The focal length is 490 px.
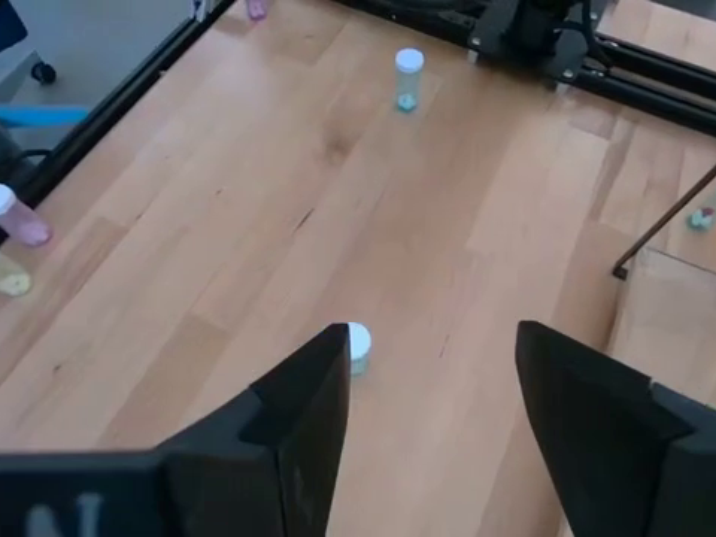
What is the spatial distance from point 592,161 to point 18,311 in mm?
554

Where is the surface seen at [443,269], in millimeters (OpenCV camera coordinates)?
(78, 1, 432)

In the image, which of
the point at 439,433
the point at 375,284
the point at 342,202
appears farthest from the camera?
the point at 342,202

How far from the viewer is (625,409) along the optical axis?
6.6 centimetres

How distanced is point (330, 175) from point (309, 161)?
2.7 cm

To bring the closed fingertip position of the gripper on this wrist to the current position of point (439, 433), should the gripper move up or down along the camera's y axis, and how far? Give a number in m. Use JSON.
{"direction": "down", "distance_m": 0.110}

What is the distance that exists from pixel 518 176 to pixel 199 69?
0.372 m

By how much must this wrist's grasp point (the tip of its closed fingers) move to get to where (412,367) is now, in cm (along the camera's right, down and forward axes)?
(2.6, 6.4, 28.5)

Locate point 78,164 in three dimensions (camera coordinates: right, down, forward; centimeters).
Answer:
(-27.7, -10.3, 49.4)

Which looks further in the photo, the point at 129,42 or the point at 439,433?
the point at 129,42

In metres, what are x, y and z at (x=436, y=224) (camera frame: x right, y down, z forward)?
(0.075, -0.042, 0.453)

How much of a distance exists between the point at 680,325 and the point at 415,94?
1.087 feet

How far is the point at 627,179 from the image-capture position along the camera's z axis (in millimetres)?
469

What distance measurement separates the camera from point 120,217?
46.5 centimetres

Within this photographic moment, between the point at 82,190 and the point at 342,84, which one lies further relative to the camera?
the point at 342,84

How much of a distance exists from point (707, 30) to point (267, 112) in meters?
0.550

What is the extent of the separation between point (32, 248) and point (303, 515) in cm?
48.1

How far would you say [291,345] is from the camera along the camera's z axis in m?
0.405

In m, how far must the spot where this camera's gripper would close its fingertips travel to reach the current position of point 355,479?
0.286

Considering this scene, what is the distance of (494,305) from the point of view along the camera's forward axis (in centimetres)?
41.5

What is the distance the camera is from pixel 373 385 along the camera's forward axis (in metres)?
0.388

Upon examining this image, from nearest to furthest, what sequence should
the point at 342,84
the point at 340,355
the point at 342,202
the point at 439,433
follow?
the point at 340,355 < the point at 439,433 < the point at 342,202 < the point at 342,84

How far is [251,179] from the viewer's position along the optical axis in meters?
0.480

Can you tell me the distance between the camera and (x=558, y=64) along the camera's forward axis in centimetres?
50.6

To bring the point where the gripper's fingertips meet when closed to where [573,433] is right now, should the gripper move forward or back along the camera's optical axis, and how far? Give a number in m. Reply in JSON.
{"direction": "back", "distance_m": 0.027}

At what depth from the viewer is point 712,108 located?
1.584 feet
